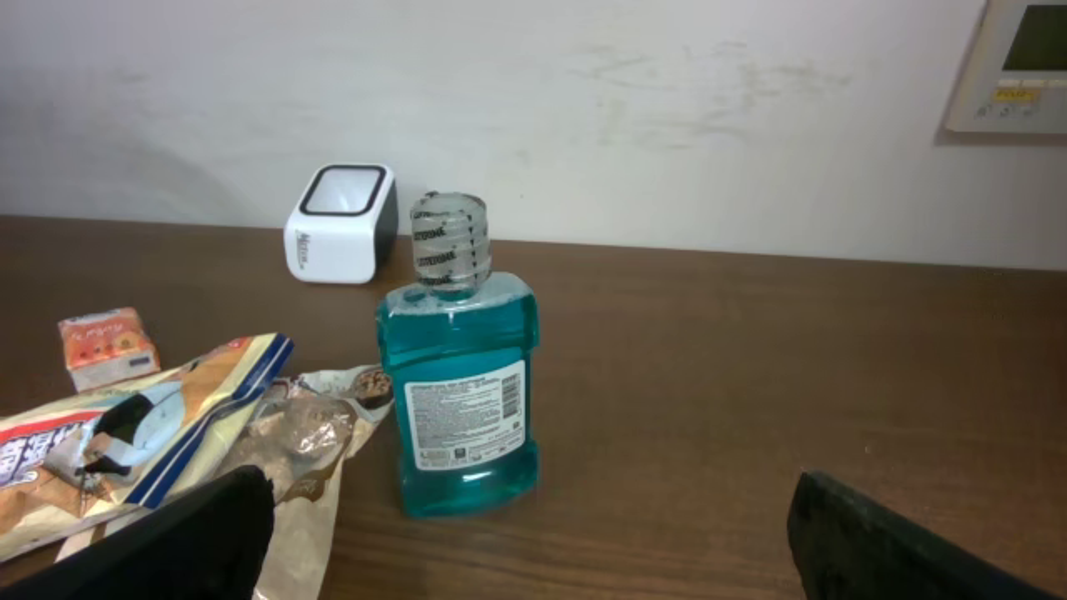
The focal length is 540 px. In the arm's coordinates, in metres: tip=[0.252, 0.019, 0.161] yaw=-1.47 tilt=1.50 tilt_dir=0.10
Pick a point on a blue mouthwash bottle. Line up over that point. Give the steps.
Blue mouthwash bottle: at (457, 319)
Where the gripper would land: below the image
Gap right in the image ≈ -0.032 m
Gap up in the image ≈ 0.138 m
Image right, in the arm's axes = (cos(yaw), sin(yaw)) = (cos(-1.47), sin(-1.47)) = (0.101, -0.995)
Image up, in the arm's axes = (-sin(yaw), cos(yaw)) = (0.995, 0.101)
Move = gap right × image right + gap up × image up = -0.032 × (0.101, -0.995) + 0.138 × (0.995, 0.101) = (0.134, 0.046) m
Target = tip + move = (0.252, 0.019) + (0.134, 0.046) = (0.386, 0.065) m
Length of the move = √(0.134² + 0.046²) = 0.142 m
Lined up before moving (within 0.02 m)? 0.142 ≥ 0.02, so no
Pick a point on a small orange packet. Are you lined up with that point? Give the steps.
Small orange packet: at (109, 349)
Where the gripper would land: below the image
Gap right in the image ≈ -0.300 m
Gap up in the image ≈ 0.247 m
Image right, in the arm's axes = (cos(yaw), sin(yaw)) = (cos(-1.47), sin(-1.47)) = (0.101, -0.995)
Image up, in the arm's axes = (-sin(yaw), cos(yaw)) = (0.995, 0.101)
Move = gap right × image right + gap up × image up = -0.300 × (0.101, -0.995) + 0.247 × (0.995, 0.101) = (0.215, 0.323) m
Target = tip + move = (0.252, 0.019) + (0.215, 0.323) = (0.467, 0.342) m
Length of the move = √(0.215² + 0.323²) = 0.388 m
Lined up (within 0.02 m)? 0.388 ≥ 0.02, so no
